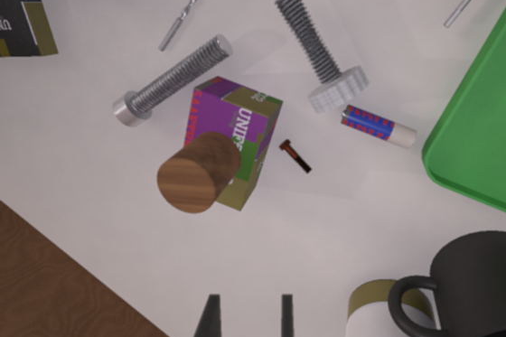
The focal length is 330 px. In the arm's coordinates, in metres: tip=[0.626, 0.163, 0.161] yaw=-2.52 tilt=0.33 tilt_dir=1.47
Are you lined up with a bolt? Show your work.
Bolt: at (295, 155)
Where the gripper would land: (321, 132)
Offset right in the picture ~ -0.019 m
Offset up in the picture ~ -0.018 m
Picture right, in the arm's axes = (cos(yaw), sin(yaw)) = (cos(-2.52), sin(-2.52)) = (-0.813, -0.582)
Picture up, in the arm's axes = (-sin(yaw), cos(yaw)) = (0.582, -0.813)
Move = offset right * picture right + offset up * picture up = -0.019 * (-0.813, -0.582) + (-0.018) * (0.582, -0.813) = (0.005, 0.026) m
Target = tip + move = (0.626, 0.163) + (0.005, 0.026) = (0.631, 0.189) m
Length of the move = sqrt(0.005**2 + 0.026**2) = 0.026 m
Lined up (within 0.02 m)? 0.026 >= 0.02, so no
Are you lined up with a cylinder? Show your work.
Cylinder: at (199, 172)
Where the gripper would land: (321, 132)
Offset right in the picture ~ -0.058 m
Offset up in the picture ~ 0.003 m
Picture right, in the arm's axes = (cos(yaw), sin(yaw)) = (cos(-2.52), sin(-2.52)) = (-0.813, -0.582)
Picture up, in the arm's axes = (-sin(yaw), cos(yaw)) = (0.582, -0.813)
Move = offset right * picture right + offset up * picture up = -0.058 * (-0.813, -0.582) + 0.003 * (0.582, -0.813) = (0.049, 0.031) m
Target = tip + move = (0.626, 0.163) + (0.049, 0.031) = (0.675, 0.194) m
Length of the move = sqrt(0.049**2 + 0.031**2) = 0.058 m
Lined up (within 0.02 m)? 0.058 >= 0.02, so no
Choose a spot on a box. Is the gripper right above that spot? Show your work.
Box: at (238, 124)
Where the gripper would land: (321, 132)
Offset right in the picture ~ -0.050 m
Offset up in the picture ~ 0.016 m
Picture right, in the arm's axes = (cos(yaw), sin(yaw)) = (cos(-2.52), sin(-2.52)) = (-0.813, -0.582)
Picture up, in the arm's axes = (-sin(yaw), cos(yaw)) = (0.582, -0.813)
Move = offset right * picture right + offset up * picture up = -0.050 * (-0.813, -0.582) + 0.016 * (0.582, -0.813) = (0.050, 0.016) m
Target = tip + move = (0.626, 0.163) + (0.050, 0.016) = (0.676, 0.179) m
Length of the move = sqrt(0.050**2 + 0.016**2) = 0.052 m
Lined up (within 0.02 m)? 0.052 >= 0.02, so no
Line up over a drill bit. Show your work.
Drill bit: at (182, 15)
Where the gripper would land: (321, 132)
Offset right in the picture ~ -0.100 m
Offset up in the picture ~ 0.078 m
Picture right, in the arm's axes = (cos(yaw), sin(yaw)) = (cos(-2.52), sin(-2.52)) = (-0.813, -0.582)
Picture up, in the arm's axes = (-sin(yaw), cos(yaw)) = (0.582, -0.813)
Move = offset right * picture right + offset up * picture up = -0.100 * (-0.813, -0.582) + 0.078 * (0.582, -0.813) = (0.127, -0.005) m
Target = tip + move = (0.626, 0.163) + (0.127, -0.005) = (0.753, 0.158) m
Length of the move = sqrt(0.127**2 + (-0.005)**2) = 0.127 m
Lined up to begin with (within 0.02 m)? 0.127 >= 0.02, so no
